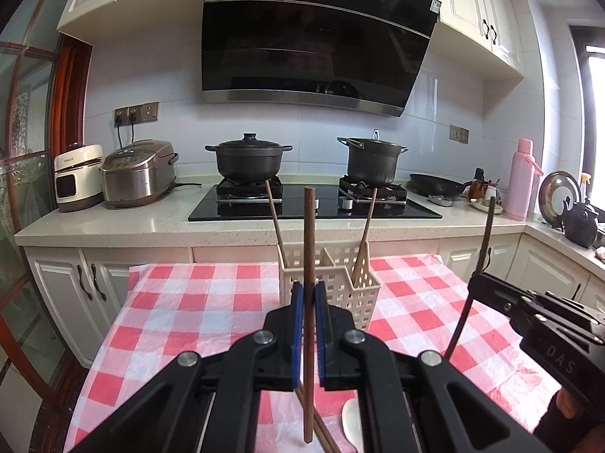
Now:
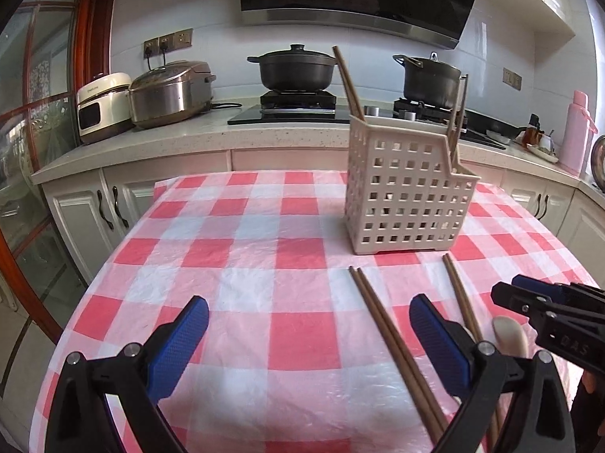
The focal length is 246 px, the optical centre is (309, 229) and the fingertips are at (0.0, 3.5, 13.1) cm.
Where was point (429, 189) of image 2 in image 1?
[336, 301]
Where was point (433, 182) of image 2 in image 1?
[338, 297]
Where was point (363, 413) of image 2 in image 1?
[288, 450]
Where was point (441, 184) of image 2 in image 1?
[346, 297]
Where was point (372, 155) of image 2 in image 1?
[288, 287]
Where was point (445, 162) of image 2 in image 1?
[347, 283]
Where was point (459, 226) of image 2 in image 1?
[368, 319]
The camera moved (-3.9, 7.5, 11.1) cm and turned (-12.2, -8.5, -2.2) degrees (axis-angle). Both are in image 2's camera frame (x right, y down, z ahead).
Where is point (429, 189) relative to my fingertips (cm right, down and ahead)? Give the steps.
Same point in image 1: (336, 301)
Lens distortion: too large to triangulate
Depth by eye ≈ 23.5 cm
Right of the camera ≈ 12.7 cm
Down from the camera ≈ -4.3 cm
Offset = (right, down, depth) - fingertips = (12.7, -4.3, 23.5) - (0.0, 3.5, 13.1) = (12.7, -7.8, 10.4) cm
Between the fingers? no
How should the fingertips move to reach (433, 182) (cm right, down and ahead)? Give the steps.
Same point in image 1: (338, 297)
Lens distortion: too large to triangulate
Depth by eye ≈ 23.5 cm
Right of the camera ≈ 13.2 cm
Down from the camera ≈ -5.1 cm
Offset = (right, down, depth) - fingertips = (13.2, -5.1, 23.5) - (0.0, 3.5, 13.1) = (13.2, -8.6, 10.4) cm
Between the fingers? no
